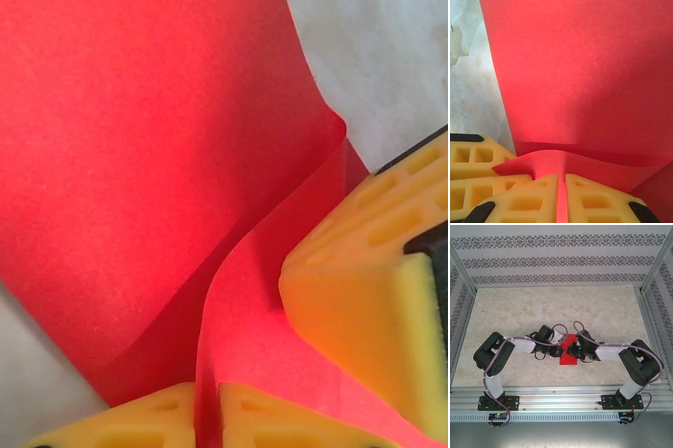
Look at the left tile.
Is pixel (104, 422) more in the foreground than pixel (252, 178)? (yes/no)
yes

Depth of the red paper at (79, 141) from the viewer, in centimetres? Round it.
8 cm

Looking at this photo, is pixel (255, 187) farther from the camera than pixel (246, 433)? (yes/no)
yes

Along the optical axis, what's the offset from pixel (154, 349) to pixel (329, 182), in centimetres? Round it.
3 cm

Now find how far pixel (255, 187) is from the red paper at (79, 141). [centimetres] Round it.
4 cm

what is distance of pixel (4, 211) to the camera
[centimetres] Round it.
8 cm

